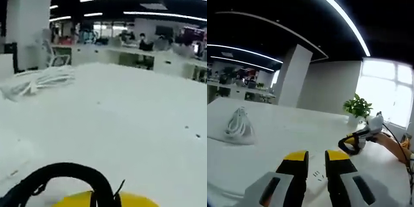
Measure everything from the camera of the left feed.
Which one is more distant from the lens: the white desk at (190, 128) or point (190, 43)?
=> point (190, 43)
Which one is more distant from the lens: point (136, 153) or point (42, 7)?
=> point (42, 7)
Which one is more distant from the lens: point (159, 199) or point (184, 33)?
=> point (184, 33)
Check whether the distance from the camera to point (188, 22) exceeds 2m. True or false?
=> true
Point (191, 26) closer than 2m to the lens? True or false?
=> false
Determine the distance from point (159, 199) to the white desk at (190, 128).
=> 0.19m
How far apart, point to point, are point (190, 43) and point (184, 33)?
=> 0.33m
